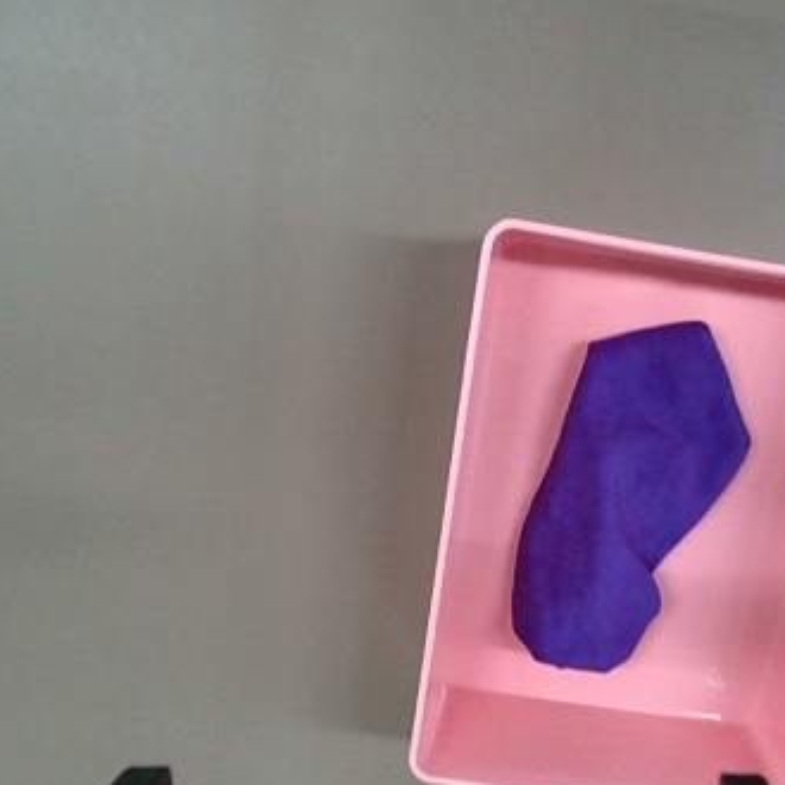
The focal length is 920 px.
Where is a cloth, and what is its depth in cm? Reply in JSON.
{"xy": [624, 495], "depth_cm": 56.6}
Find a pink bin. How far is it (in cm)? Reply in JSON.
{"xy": [605, 769], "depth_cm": 56.6}
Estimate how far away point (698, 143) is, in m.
0.541
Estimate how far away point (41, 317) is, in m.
0.564
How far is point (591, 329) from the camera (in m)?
0.568
